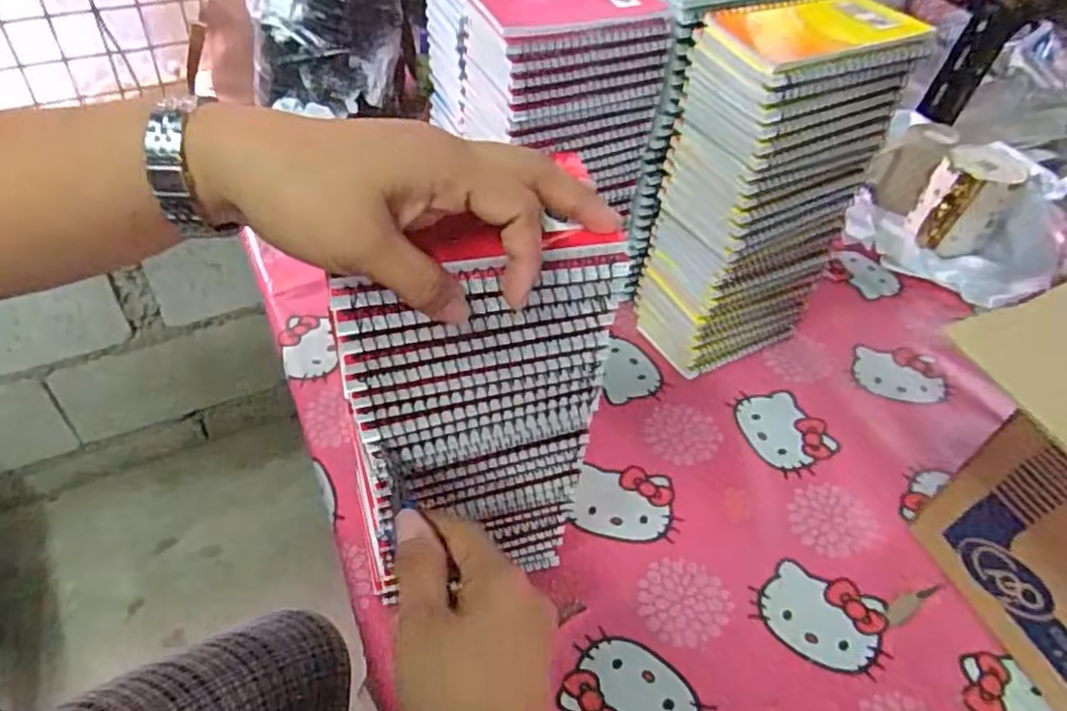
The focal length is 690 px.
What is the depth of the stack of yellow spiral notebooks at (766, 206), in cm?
58.3
